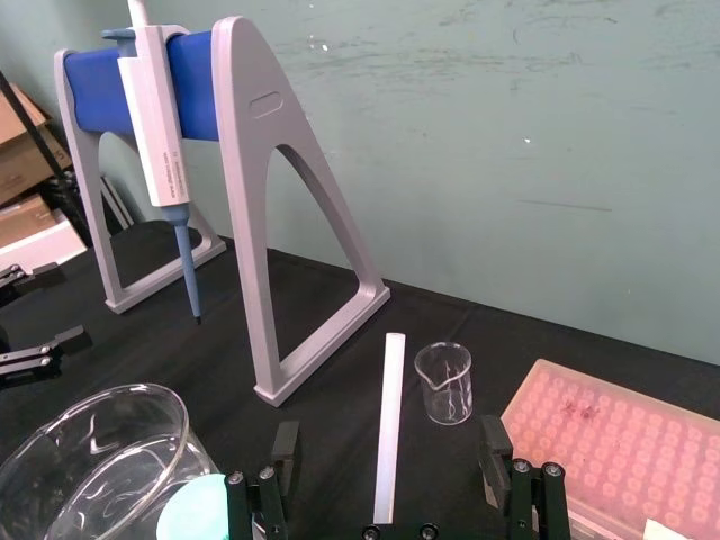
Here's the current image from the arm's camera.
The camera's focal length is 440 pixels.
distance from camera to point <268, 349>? Approx. 34.4 centimetres.
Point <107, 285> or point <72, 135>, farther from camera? Point <107, 285>.
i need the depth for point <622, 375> Approx. 32.6 centimetres.
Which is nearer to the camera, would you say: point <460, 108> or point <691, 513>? Point <691, 513>.
